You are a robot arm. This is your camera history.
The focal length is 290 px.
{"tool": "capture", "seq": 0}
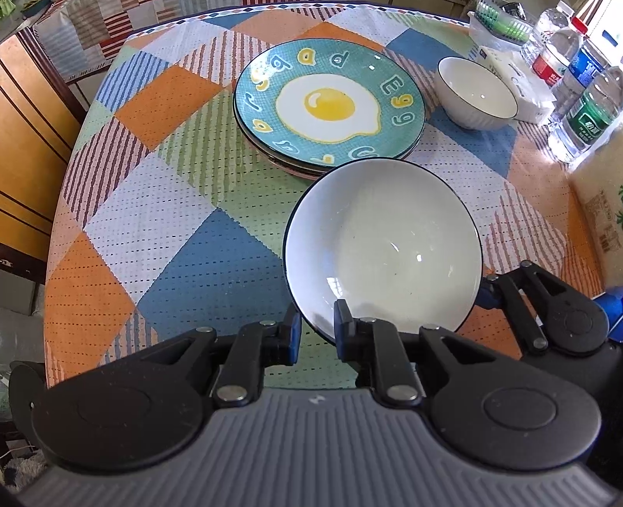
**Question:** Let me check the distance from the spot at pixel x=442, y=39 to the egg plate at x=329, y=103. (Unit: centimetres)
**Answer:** 36.4

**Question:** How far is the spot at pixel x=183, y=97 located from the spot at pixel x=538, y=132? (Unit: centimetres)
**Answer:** 55.1

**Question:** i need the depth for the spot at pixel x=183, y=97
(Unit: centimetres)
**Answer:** 32.8

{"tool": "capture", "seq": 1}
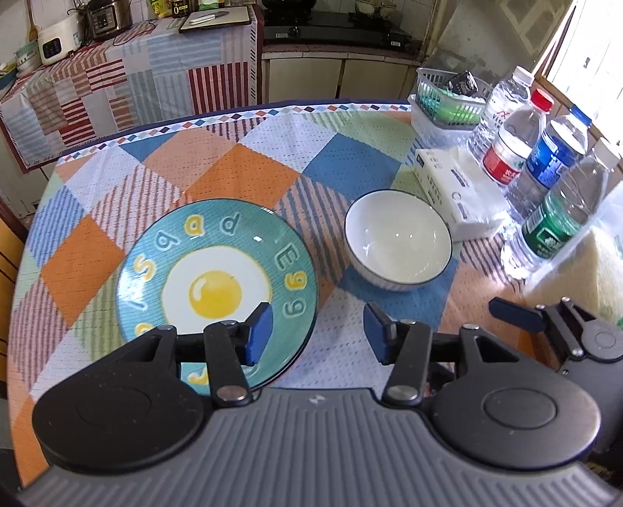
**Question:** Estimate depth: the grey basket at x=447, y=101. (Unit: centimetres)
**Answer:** 38.9

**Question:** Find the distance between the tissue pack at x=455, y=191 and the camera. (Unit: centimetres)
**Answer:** 34.9

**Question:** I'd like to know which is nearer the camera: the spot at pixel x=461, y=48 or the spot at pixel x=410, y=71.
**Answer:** spot at pixel x=461, y=48

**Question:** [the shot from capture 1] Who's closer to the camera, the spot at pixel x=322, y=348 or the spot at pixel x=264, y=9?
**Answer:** spot at pixel x=322, y=348

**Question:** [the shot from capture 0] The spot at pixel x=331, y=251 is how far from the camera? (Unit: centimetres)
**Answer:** 17.1

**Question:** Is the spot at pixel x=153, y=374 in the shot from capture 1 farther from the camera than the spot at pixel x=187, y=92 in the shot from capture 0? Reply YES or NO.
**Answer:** NO.

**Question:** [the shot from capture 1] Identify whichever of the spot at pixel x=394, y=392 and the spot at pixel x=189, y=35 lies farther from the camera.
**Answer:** spot at pixel x=189, y=35

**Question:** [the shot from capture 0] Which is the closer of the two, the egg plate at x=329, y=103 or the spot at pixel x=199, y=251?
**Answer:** spot at pixel x=199, y=251

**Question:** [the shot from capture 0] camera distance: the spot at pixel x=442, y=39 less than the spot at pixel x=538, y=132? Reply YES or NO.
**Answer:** NO.

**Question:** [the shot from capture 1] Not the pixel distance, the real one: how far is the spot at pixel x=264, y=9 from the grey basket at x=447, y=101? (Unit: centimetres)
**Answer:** 120.6

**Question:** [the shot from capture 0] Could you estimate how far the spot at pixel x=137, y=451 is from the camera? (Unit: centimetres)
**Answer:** 3.6

